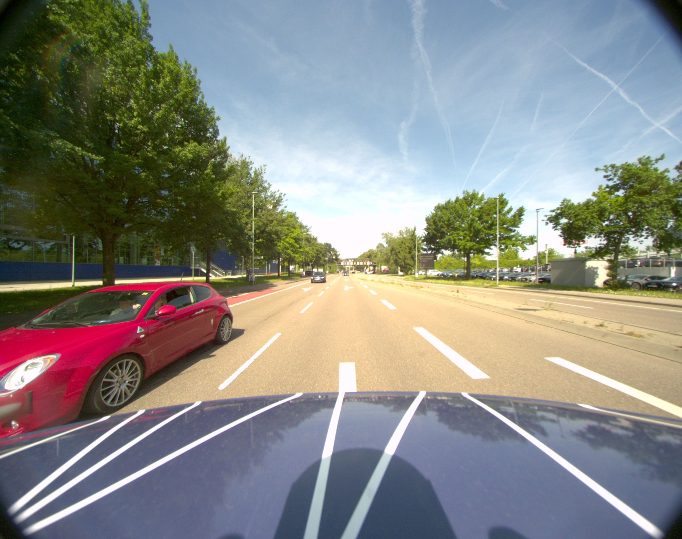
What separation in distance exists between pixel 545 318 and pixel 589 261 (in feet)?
71.4

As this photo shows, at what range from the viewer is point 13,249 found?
2832 centimetres

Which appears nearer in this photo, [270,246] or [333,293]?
[333,293]

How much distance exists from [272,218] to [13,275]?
2310 centimetres

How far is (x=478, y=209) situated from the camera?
3474 centimetres

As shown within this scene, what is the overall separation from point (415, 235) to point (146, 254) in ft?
197

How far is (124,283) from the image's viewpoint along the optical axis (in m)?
24.4

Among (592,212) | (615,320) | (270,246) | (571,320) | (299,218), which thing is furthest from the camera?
(299,218)

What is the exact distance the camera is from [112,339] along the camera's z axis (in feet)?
9.65

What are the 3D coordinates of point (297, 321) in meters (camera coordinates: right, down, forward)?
(-1.54, 1.68, 8.23)

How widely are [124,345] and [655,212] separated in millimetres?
23964

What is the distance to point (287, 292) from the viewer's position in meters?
19.8

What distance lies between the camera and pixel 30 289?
16713 mm

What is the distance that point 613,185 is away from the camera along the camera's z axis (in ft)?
54.9

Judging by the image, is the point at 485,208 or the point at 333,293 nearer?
the point at 333,293

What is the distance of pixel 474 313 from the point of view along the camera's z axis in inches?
337

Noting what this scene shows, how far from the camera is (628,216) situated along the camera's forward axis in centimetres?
1634

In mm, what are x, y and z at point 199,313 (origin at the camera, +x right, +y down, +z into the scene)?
(-2698, 780, 4531)

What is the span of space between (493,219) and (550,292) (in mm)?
17104

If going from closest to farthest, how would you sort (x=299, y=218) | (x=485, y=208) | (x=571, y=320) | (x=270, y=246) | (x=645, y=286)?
1. (x=571, y=320)
2. (x=645, y=286)
3. (x=485, y=208)
4. (x=270, y=246)
5. (x=299, y=218)

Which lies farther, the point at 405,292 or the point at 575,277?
the point at 575,277

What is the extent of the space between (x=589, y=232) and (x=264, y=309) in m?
20.4

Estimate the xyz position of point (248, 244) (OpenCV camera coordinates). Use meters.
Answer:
(-10.11, -2.96, 25.82)
